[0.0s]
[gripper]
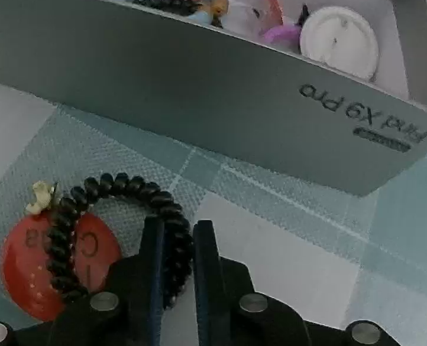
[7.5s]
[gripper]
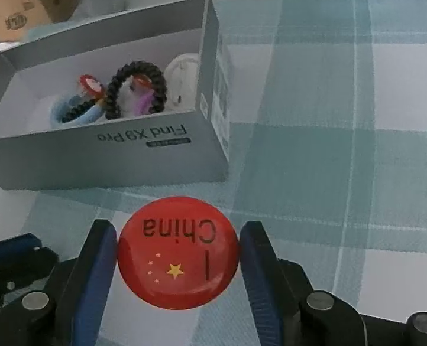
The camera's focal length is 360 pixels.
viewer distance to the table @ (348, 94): 21.4cm
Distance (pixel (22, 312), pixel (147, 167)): 13.3cm
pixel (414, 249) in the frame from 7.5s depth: 15.7cm
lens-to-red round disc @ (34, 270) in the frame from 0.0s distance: 10.5cm
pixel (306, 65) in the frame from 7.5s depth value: 23.6cm
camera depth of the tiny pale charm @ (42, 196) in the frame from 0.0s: 11.9cm
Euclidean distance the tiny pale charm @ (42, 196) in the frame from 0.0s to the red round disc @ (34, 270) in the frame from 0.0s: 2.8cm
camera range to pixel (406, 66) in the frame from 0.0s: 13.8cm
